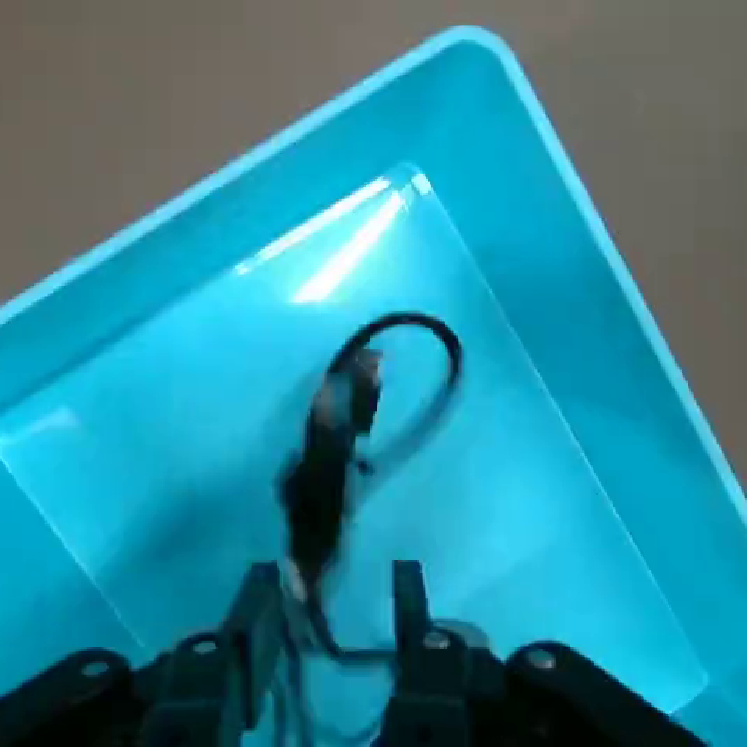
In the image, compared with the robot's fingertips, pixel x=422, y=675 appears lower.
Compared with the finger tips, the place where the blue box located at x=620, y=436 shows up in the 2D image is higher.
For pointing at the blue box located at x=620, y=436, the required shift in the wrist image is up.
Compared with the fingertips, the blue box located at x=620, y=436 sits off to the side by 10.4 cm right.
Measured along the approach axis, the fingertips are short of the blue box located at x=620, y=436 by 8.1 cm.
